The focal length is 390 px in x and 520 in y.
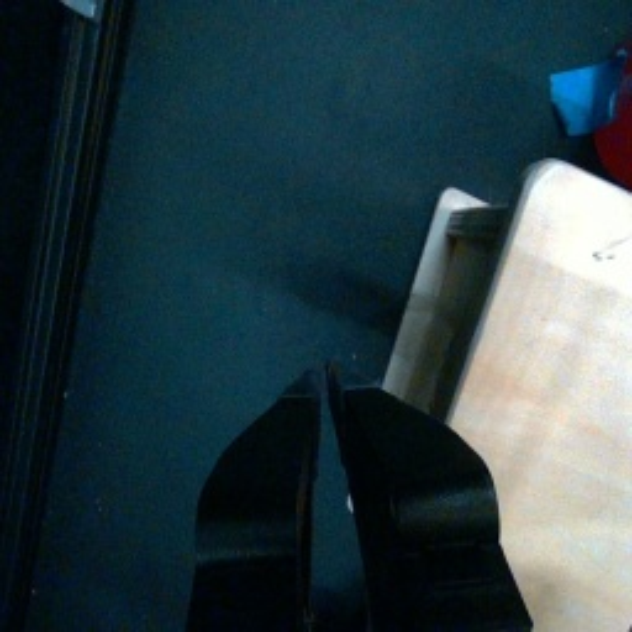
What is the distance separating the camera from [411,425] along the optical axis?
91mm

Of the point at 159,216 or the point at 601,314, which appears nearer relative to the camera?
the point at 601,314

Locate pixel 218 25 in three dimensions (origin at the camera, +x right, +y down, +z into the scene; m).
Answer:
(-0.048, -0.116, 0.202)

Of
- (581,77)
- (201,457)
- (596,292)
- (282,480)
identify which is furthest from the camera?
(201,457)

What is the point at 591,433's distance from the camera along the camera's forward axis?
0.361 feet

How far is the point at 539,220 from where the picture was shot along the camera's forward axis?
0.339ft

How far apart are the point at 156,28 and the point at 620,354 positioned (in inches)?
9.12

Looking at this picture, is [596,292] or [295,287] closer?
[596,292]

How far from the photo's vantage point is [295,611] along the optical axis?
0.216 feet

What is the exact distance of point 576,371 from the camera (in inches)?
4.25

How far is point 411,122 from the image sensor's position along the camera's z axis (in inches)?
7.91

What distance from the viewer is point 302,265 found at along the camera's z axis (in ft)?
0.71

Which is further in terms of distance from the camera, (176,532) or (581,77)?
(176,532)

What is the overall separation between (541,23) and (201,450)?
25.5 centimetres

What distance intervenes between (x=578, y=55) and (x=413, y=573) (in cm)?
21.4

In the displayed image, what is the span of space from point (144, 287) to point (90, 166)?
0.185 ft

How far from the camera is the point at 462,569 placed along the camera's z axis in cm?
6.8

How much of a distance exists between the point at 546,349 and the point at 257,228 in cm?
15.1

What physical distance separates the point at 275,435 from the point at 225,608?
0.03 meters

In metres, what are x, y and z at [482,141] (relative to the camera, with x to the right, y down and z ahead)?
(0.090, -0.069, 0.199)

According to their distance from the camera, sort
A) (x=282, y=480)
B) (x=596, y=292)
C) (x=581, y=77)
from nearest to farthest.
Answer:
1. (x=282, y=480)
2. (x=596, y=292)
3. (x=581, y=77)

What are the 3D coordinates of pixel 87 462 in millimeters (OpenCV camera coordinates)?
(-142, 69, 244)

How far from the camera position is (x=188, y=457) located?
0.24 meters
